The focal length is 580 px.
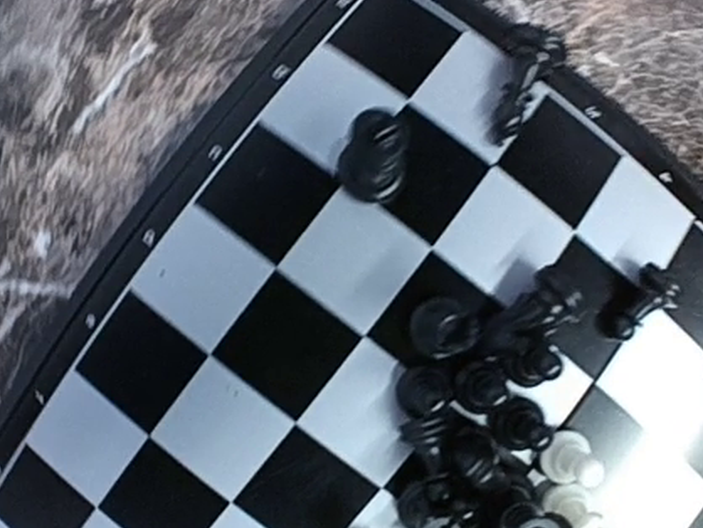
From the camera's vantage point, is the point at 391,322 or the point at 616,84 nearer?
the point at 391,322

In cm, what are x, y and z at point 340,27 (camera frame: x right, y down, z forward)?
(-0.3, -7.4, 17.1)

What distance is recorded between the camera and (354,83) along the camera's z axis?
16.9 centimetres

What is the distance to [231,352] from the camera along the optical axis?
6.38 inches

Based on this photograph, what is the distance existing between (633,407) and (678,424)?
1.9 centimetres

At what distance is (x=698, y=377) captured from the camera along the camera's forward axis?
162 millimetres

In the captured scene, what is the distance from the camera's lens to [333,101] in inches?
6.63

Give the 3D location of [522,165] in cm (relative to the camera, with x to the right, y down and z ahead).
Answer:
(5.1, -3.0, 16.7)

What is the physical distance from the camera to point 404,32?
0.17m

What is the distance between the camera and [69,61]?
187 mm

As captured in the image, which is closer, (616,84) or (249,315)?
(249,315)

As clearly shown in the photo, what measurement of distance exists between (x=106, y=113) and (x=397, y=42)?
0.10 meters

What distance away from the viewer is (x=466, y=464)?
13.2cm

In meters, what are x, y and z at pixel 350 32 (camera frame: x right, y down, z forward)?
(0.001, -0.072, 0.171)

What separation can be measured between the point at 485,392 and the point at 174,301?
0.299ft

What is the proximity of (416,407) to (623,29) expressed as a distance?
157 mm

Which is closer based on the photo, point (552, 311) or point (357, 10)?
point (552, 311)

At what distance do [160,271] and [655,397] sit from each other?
157mm

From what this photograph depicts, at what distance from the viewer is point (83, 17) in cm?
18.8

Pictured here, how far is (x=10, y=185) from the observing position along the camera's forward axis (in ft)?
0.60

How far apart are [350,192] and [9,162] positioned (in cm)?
12.7
